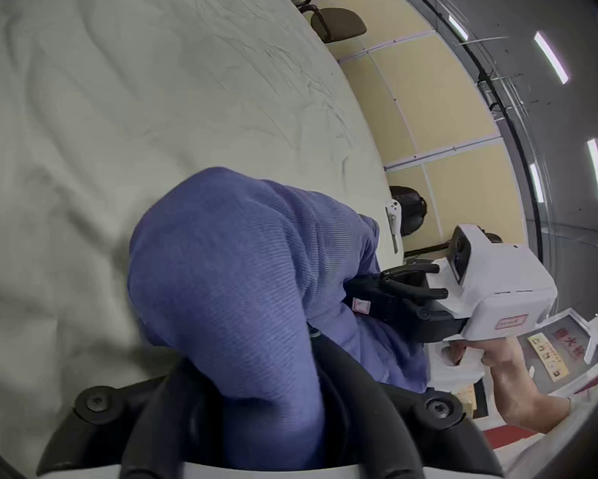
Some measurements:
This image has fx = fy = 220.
Operator: Relative to the camera, is the surface at <424, 320> farther off than the surface at <457, 152>? Yes or no?
Robot: no
Operator: camera to the surface at <400, 95> distance pls
Robot: 1.236 m
Operator: Estimate the distance between the camera and the surface at <371, 105>.
Robot: 1.337 m
Operator: Let me check the distance from the surface at <459, 218> to the surface at <424, 320>.
Robot: 1.435 m
